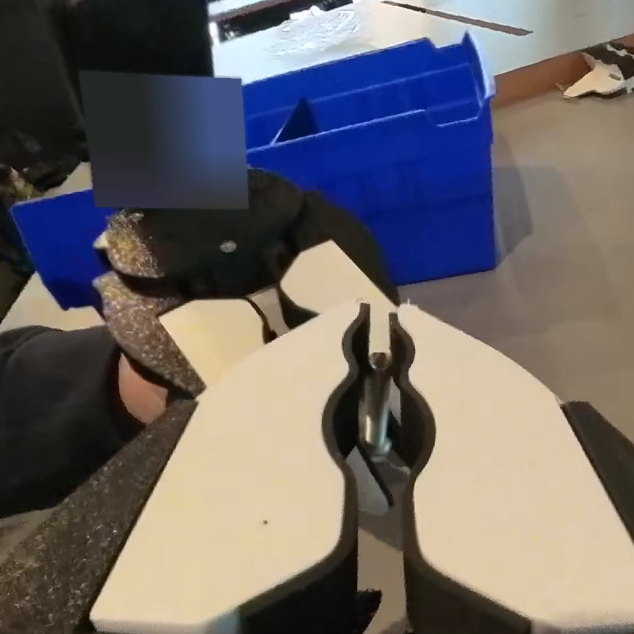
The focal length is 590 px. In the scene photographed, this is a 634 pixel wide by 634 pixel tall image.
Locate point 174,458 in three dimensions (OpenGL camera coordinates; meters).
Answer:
(-0.020, -0.020, -0.085)

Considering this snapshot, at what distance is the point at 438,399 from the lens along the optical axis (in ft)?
0.307

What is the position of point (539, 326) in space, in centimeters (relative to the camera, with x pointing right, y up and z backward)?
(11.7, -0.5, -29.0)

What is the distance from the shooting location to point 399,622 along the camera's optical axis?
0.184 meters

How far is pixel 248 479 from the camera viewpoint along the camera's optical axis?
8.0 cm

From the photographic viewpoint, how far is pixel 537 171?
17.76 inches

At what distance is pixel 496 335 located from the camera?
0.295m

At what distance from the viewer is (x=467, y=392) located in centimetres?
9.4

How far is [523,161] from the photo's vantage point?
0.476m

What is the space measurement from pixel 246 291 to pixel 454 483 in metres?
0.151

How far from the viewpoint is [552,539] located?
0.067 m

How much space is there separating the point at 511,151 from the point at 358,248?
1.165 ft

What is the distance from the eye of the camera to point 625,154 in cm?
43.2

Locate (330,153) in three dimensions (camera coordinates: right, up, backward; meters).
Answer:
(0.010, 0.085, -0.316)
